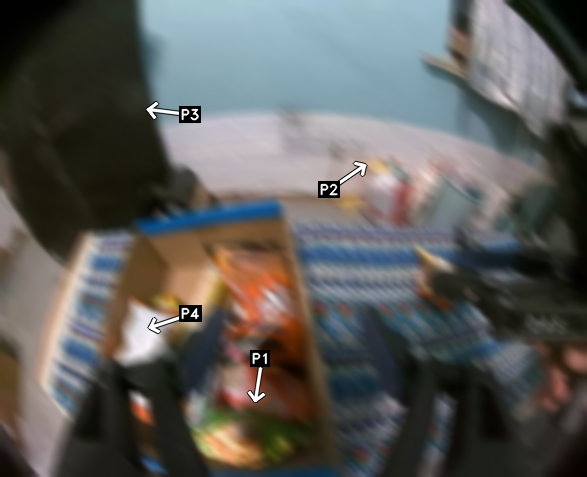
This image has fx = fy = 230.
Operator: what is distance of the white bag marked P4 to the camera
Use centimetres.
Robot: 21
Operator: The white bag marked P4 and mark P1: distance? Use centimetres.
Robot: 14
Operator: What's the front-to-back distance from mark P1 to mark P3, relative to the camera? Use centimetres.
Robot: 40
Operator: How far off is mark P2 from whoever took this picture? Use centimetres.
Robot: 89
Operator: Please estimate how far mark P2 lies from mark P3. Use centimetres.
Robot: 91
